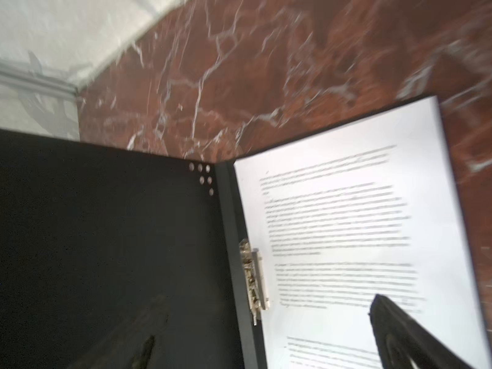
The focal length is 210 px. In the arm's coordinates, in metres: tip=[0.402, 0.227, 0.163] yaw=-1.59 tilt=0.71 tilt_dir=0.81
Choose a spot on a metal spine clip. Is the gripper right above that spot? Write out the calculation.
Metal spine clip: pixel (258, 300)
Spot straight below the gripper: (338, 235)
Offset right in the image: about -0.100 m
Offset up in the image: about -0.091 m
Image right, in the arm's axes = (cos(yaw), sin(yaw)) = (cos(-1.59), sin(-1.59)) = (-0.019, -1.000)
Image up, in the arm's axes = (-sin(yaw), cos(yaw)) = (1.000, -0.019)
Move = offset right * image right + offset up * image up = -0.100 * (-0.019, -1.000) + (-0.091) * (1.000, -0.019) = (-0.089, 0.102) m
Target = tip + move = (0.402, 0.227) + (-0.089, 0.102) = (0.313, 0.329) m
Distance to move = sqrt((-0.089)^2 + 0.102^2) = 0.135 m
Lined up (within 0.02 m)? 0.135 >= 0.02, so no
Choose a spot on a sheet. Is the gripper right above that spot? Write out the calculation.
Sheet: pixel (351, 201)
Spot straight below the gripper: (338, 235)
Offset right in the image: about 0.012 m
Offset up in the image: about 0.034 m
Image right, in the arm's axes = (cos(yaw), sin(yaw)) = (cos(-1.59), sin(-1.59)) = (-0.019, -1.000)
Image up, in the arm's axes = (-sin(yaw), cos(yaw)) = (1.000, -0.019)
Move = offset right * image right + offset up * image up = 0.012 * (-0.019, -1.000) + 0.034 * (1.000, -0.019) = (0.034, -0.013) m
Target = tip + move = (0.402, 0.227) + (0.034, -0.013) = (0.436, 0.214) m
Distance to move = sqrt(0.034^2 + (-0.013)^2) = 0.036 m
Lined up (within 0.02 m)? 0.036 >= 0.02, so no
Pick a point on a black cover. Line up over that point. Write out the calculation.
Black cover: pixel (105, 283)
Spot straight below the gripper: (338, 235)
Offset right in the image: about -0.163 m
Offset up in the image: about -0.028 m
Image right, in the arm's axes = (cos(yaw), sin(yaw)) = (cos(-1.59), sin(-1.59)) = (-0.019, -1.000)
Image up, in the arm's axes = (-sin(yaw), cos(yaw)) = (1.000, -0.019)
Move = offset right * image right + offset up * image up = -0.163 * (-0.019, -1.000) + (-0.028) * (1.000, -0.019) = (-0.025, 0.164) m
Target = tip + move = (0.402, 0.227) + (-0.025, 0.164) = (0.377, 0.391) m
Distance to move = sqrt((-0.025)^2 + 0.164^2) = 0.166 m
Already lined up (within 0.02 m)? 0.166 >= 0.02, so no
